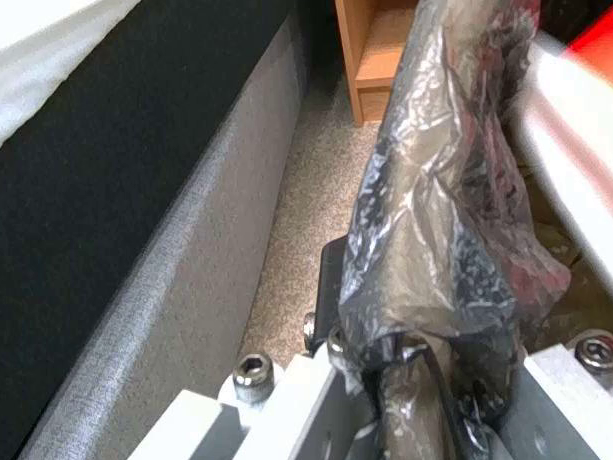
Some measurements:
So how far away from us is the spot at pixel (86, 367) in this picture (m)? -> It's roughly 0.330 metres from the lens.
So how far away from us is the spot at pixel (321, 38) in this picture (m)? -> It's roughly 0.917 metres from the lens.
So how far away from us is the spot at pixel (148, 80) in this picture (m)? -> It's roughly 0.380 metres from the lens.
